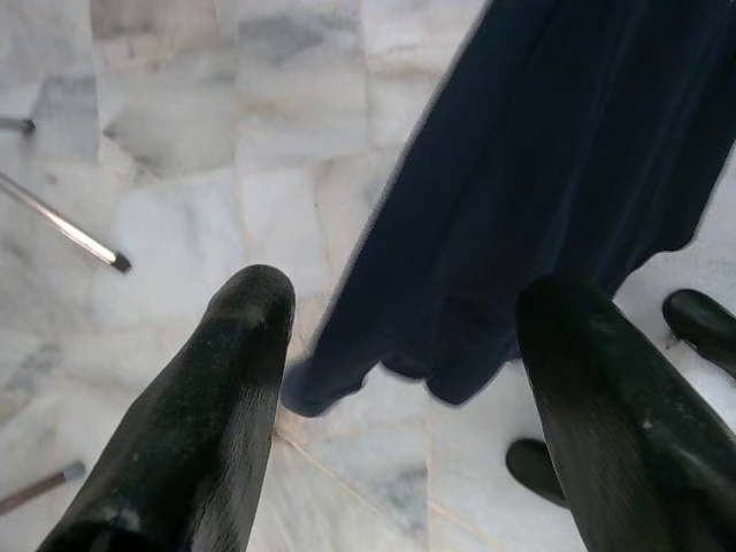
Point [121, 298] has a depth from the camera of 85.3 centimetres.
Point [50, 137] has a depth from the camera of 97.9 centimetres.
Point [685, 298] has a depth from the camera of 64.6 centimetres.
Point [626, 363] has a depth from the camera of 6.7 centimetres.
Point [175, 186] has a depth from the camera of 88.6 centimetres.
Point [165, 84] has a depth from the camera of 94.7 centimetres.
